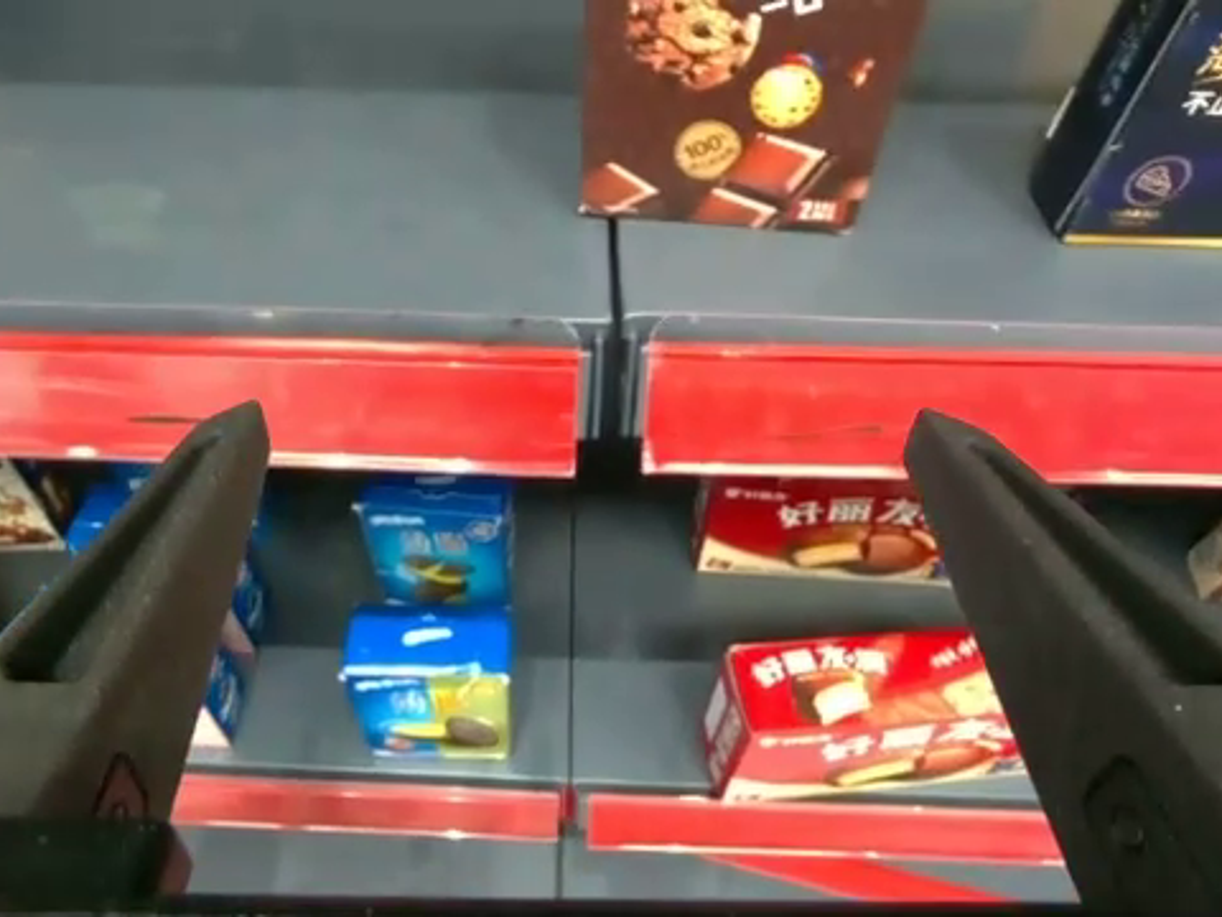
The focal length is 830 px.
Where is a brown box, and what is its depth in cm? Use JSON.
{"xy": [744, 103], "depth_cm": 24.7}
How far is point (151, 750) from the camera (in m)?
0.085
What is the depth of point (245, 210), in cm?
29.0
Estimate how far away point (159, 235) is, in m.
0.281
